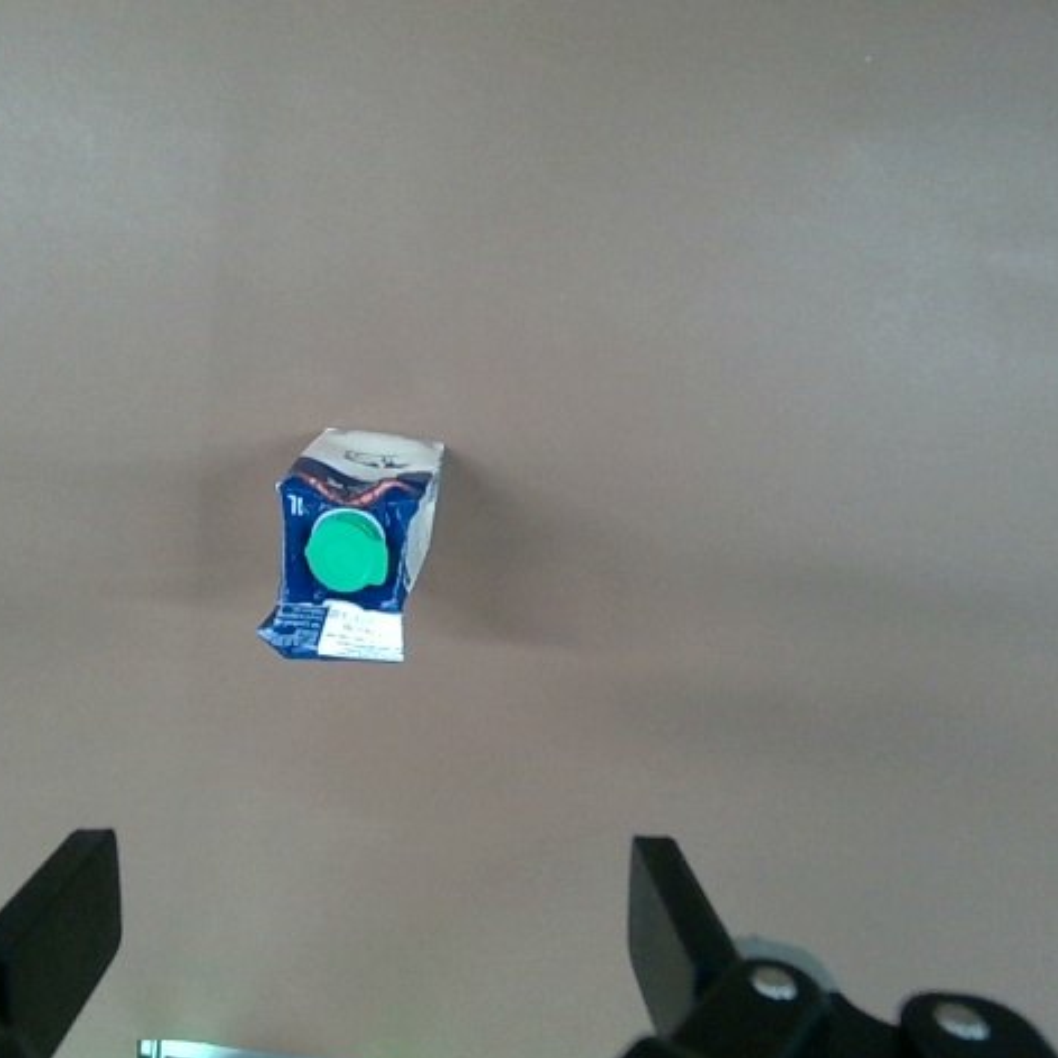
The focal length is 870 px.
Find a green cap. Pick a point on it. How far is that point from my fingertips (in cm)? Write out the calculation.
Where the fingertips would meet: pixel (383, 857), depth ≈ 16.4 cm
Green cap: pixel (348, 554), depth ≈ 35.4 cm
Forward = object depth - fingertip depth = 35.4 - 16.4 = 19.0 cm
Right of the fingertips ≈ -2.7 cm
Down from the fingertips ≈ -5.4 cm
Straight-line distance = √(forward² + right² + down²) = √(19.0² + (-2.7)² + (-5.4)²) = 19.9 cm
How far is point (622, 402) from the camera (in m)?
0.529
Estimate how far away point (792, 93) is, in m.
0.486
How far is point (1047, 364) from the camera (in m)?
0.518
